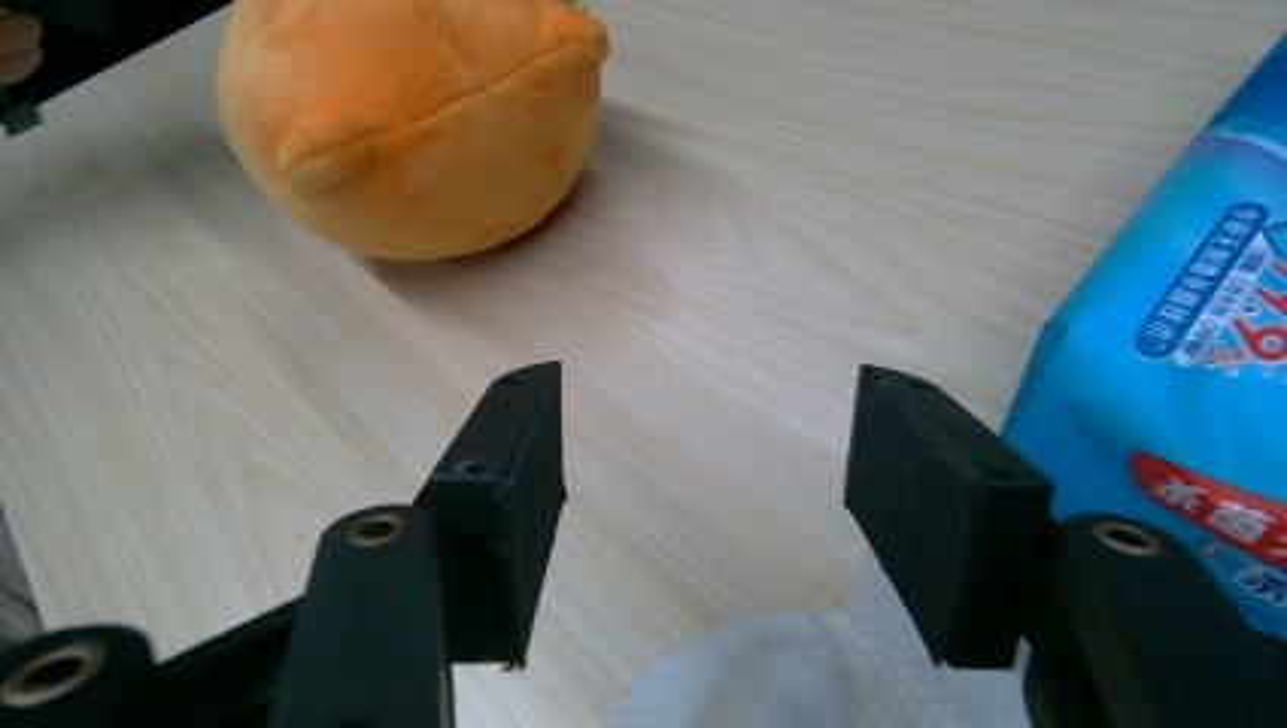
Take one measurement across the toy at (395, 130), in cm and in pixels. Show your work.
Actual size ≈ 12.1 cm
Edges: (226, 130), (593, 130)
Size in the image = 593 − 226 = 367 px
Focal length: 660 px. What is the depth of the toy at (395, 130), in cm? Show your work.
Depth = focal length × actual size / size in the image = 660 × 12.1 / 367 = 21.8 cm
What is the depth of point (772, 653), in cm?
15.2
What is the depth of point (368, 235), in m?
0.223
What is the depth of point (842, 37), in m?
0.310
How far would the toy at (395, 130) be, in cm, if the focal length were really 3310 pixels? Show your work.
Depth = focal length × actual size / size in the image = 3310 × 12.1 / 367 = 109.1 cm
